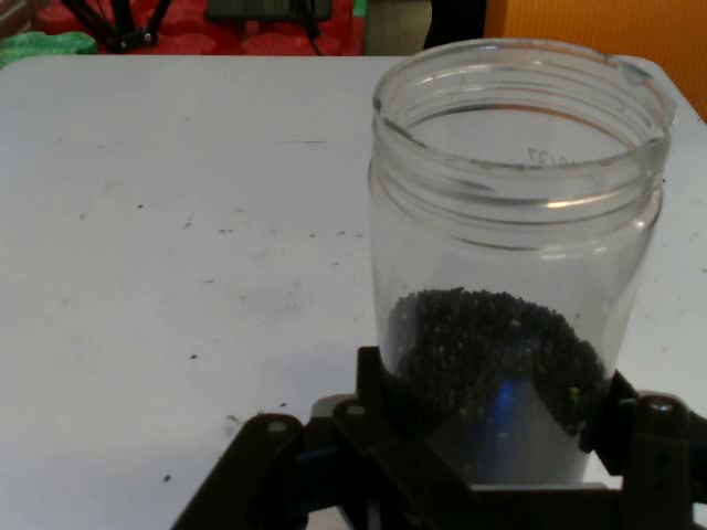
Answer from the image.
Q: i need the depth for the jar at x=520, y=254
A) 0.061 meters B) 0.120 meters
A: B
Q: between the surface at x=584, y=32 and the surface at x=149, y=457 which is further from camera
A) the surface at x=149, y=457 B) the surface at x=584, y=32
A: B
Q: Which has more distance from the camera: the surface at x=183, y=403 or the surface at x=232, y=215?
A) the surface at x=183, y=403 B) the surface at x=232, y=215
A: B
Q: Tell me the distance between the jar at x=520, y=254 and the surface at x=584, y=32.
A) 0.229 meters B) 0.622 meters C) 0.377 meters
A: B
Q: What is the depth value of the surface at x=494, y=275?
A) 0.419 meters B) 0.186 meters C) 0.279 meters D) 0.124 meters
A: D
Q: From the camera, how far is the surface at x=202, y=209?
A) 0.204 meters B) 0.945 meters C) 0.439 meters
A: C
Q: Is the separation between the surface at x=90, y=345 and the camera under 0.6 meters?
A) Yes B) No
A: A
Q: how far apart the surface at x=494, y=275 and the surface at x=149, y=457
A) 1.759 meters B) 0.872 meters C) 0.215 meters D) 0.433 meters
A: C
